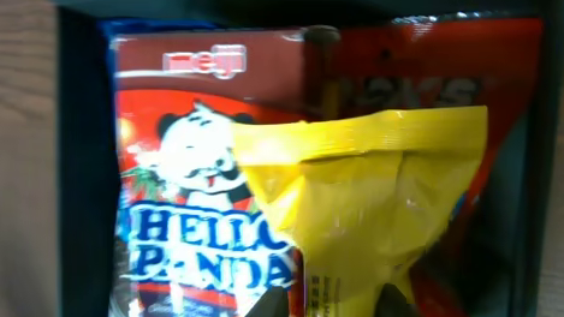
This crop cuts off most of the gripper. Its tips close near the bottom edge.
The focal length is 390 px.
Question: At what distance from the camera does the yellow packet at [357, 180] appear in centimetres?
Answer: approx. 8.5 cm

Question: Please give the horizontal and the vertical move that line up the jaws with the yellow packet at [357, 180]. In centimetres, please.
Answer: right 0.7 cm / up 3.4 cm

